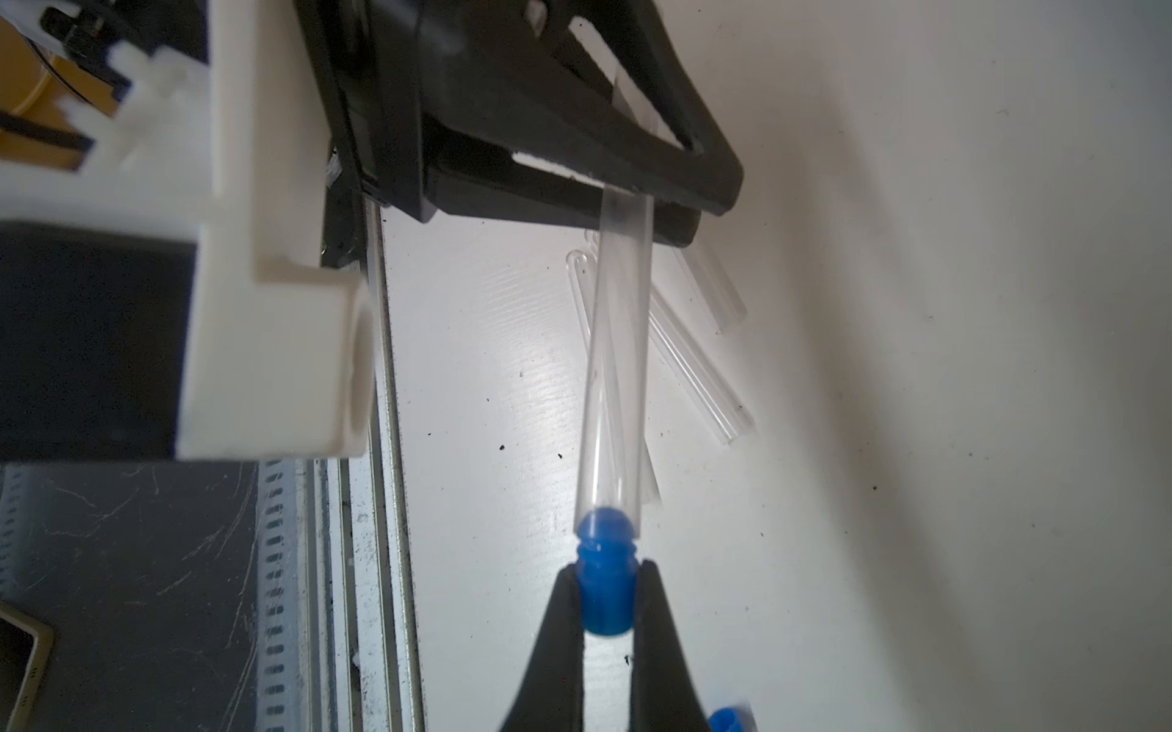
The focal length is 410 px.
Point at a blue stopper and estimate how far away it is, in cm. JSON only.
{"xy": [601, 564], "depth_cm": 8.3}
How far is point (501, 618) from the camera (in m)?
0.236
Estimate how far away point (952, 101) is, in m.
0.213
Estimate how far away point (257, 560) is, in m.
0.301
